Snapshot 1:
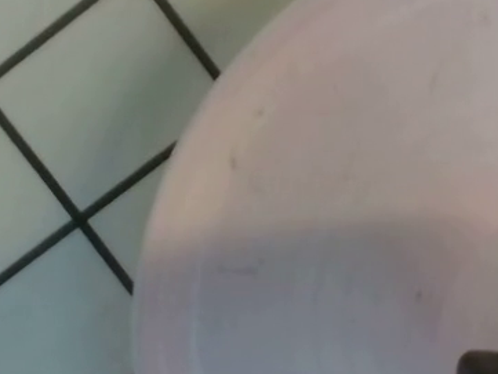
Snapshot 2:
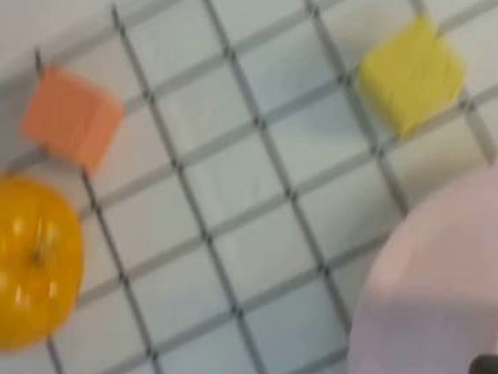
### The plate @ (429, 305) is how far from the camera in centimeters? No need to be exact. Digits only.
41

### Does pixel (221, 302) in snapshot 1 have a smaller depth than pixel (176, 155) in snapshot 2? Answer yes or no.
Yes.

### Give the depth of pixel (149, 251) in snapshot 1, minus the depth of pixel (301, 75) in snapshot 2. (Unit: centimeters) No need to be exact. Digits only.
-25

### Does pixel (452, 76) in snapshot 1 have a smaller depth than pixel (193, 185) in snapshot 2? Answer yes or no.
Yes.

